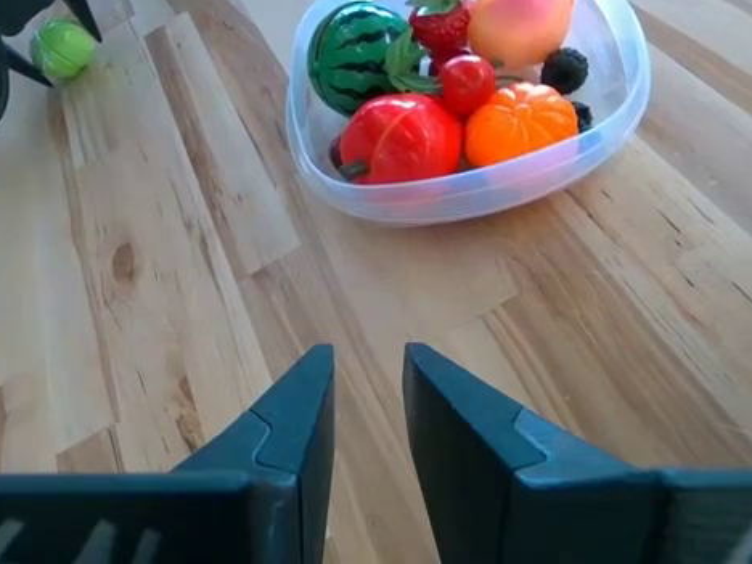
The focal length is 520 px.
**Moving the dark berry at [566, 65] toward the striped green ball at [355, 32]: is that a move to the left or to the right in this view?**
left

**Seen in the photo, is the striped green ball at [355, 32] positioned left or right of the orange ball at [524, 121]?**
left

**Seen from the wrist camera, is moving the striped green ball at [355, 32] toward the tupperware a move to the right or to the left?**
right

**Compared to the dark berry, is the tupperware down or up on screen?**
down

